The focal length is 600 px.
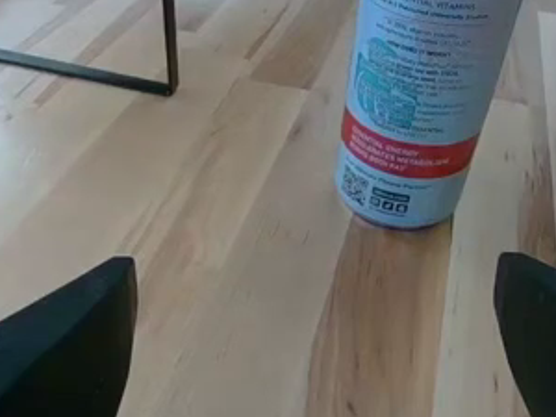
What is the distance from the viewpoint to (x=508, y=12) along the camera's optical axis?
0.20m

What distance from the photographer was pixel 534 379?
3.71 inches

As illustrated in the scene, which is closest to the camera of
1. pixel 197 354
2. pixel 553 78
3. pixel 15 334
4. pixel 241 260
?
pixel 15 334

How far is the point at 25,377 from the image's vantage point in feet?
0.22

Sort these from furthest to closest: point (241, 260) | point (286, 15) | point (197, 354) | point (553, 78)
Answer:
point (286, 15) > point (553, 78) > point (241, 260) > point (197, 354)

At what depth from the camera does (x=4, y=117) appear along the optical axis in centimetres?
31.4

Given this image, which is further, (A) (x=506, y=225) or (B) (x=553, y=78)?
(B) (x=553, y=78)

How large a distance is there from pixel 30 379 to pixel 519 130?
1.022 feet

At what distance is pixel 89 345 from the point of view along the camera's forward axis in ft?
0.27

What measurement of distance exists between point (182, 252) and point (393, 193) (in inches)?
3.58

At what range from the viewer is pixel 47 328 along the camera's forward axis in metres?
0.08

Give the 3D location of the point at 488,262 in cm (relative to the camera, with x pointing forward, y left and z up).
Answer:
(25.5, -8.8, -2.2)

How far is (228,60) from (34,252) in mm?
181

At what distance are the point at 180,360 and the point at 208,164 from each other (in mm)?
111

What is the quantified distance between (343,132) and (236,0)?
0.22 metres

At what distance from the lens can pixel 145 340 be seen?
21.8cm

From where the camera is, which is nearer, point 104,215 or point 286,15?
point 104,215

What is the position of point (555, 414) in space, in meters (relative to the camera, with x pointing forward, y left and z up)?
(0.090, -0.040, -0.030)

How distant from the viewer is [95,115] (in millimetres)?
320

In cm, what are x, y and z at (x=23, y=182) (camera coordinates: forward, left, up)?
(27.7, 12.0, 1.2)

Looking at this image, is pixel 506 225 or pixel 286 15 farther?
pixel 286 15

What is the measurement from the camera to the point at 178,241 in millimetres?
254

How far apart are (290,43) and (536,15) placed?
0.19 metres
